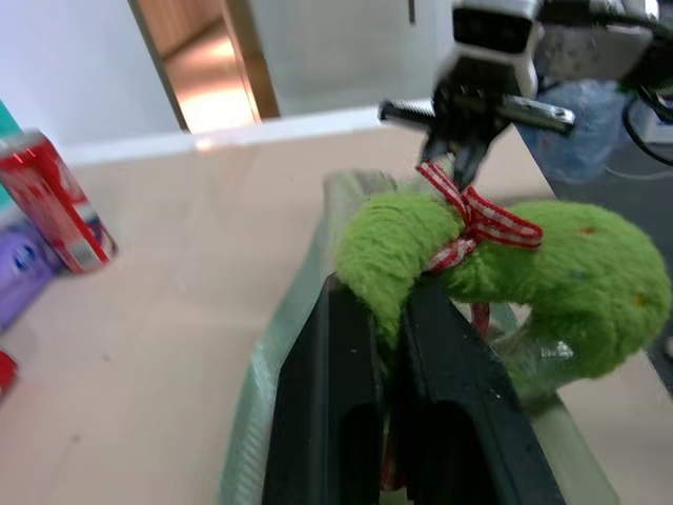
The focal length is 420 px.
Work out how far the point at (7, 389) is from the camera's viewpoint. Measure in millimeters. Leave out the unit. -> 314
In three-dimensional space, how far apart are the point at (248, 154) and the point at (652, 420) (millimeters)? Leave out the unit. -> 544
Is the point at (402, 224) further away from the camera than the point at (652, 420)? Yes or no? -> no
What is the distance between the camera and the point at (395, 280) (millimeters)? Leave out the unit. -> 74
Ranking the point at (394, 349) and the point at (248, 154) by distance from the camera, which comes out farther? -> point at (248, 154)
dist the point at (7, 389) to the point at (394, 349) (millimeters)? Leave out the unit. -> 370
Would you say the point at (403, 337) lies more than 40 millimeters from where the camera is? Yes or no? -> yes
